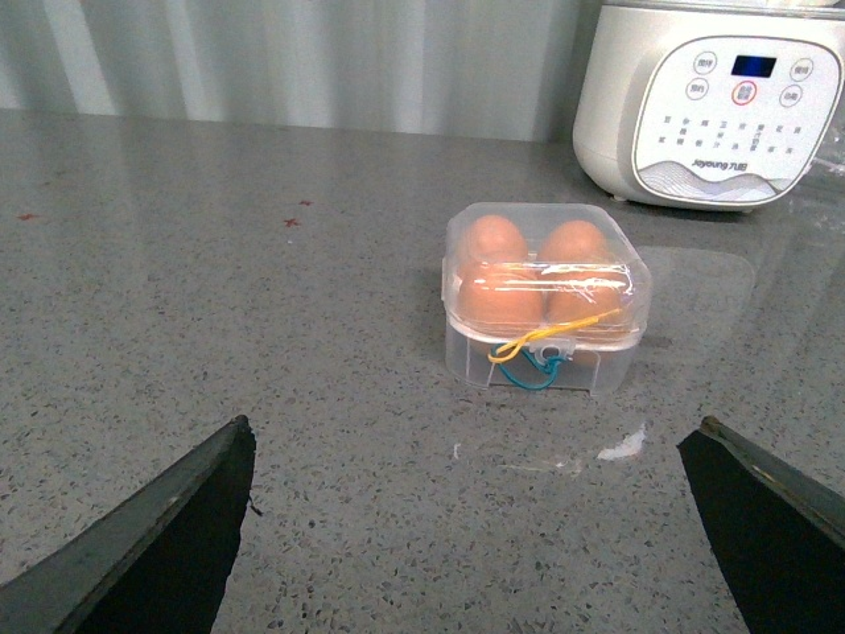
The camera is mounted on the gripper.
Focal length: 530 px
Query: sideways offset the brown egg located at <499, 297> vs gripper
Give it in m.
Result: 0.028 metres right.
Query: How far left or right should I steer the arm to line up with the box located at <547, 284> (m)?
Result: 0.050 metres right.
Query: How far ahead of the fingertips is the brown egg located at <499, 297>, measured along the gripper's pointing direction (m)?
Result: Roughly 0.144 metres.
